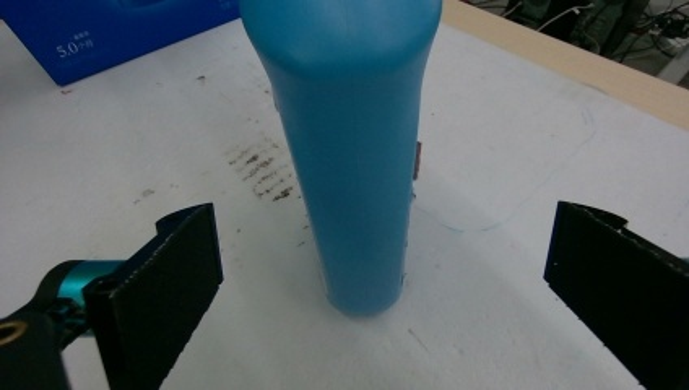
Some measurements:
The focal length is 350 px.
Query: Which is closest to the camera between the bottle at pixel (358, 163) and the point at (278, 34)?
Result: the point at (278, 34)
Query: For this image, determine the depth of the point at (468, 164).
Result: 10.3 inches
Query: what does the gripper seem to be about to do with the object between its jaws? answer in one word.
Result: grasp
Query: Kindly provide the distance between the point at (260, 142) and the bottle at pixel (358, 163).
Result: 7.9 inches
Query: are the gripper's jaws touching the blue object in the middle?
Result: no, there's a gap on both sides of it.
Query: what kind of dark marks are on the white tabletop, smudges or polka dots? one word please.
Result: smudges
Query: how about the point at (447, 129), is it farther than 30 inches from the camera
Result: nope
